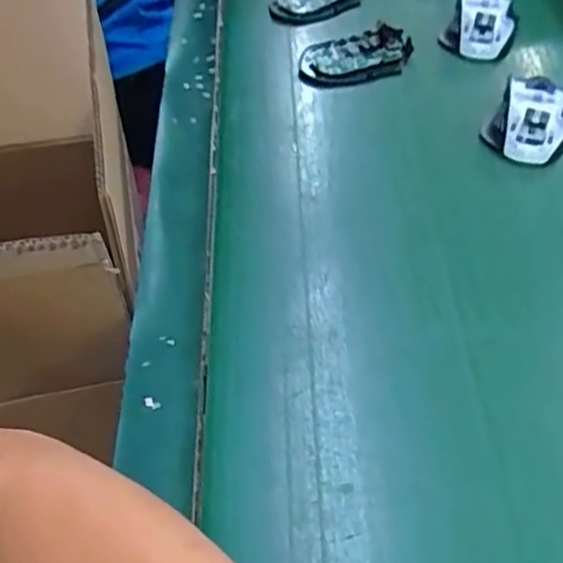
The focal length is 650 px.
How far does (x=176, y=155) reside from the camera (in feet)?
1.902

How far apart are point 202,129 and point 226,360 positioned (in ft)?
0.851

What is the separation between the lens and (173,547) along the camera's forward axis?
0.290 meters

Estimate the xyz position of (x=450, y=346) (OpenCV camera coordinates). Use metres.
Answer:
(0.118, 0.048, 0.451)

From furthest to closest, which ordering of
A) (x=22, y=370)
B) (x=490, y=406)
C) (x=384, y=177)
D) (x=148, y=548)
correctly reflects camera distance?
(x=384, y=177)
(x=22, y=370)
(x=490, y=406)
(x=148, y=548)

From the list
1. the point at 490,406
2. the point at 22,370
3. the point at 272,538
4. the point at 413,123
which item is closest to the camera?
the point at 272,538

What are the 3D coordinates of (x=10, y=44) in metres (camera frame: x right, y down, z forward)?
(-0.350, -0.295, 0.917)

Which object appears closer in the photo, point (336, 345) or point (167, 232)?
point (336, 345)

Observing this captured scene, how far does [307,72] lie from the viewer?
689 millimetres

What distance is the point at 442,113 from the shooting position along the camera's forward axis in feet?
2.146

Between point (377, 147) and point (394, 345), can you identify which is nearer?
point (394, 345)

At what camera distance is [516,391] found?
42.6 cm

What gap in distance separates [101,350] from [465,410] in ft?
0.862

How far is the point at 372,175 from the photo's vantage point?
0.581 meters

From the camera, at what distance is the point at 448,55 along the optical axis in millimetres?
732

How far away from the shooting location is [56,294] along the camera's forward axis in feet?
1.394

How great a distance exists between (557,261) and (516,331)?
0.253 ft

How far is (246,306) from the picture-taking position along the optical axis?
0.477 meters

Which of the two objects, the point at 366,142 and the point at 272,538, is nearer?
the point at 272,538

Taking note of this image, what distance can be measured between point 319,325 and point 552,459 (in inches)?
6.93

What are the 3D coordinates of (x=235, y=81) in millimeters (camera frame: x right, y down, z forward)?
(-44, -187, 682)

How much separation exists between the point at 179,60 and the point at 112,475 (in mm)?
483

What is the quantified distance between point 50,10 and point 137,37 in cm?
15.7
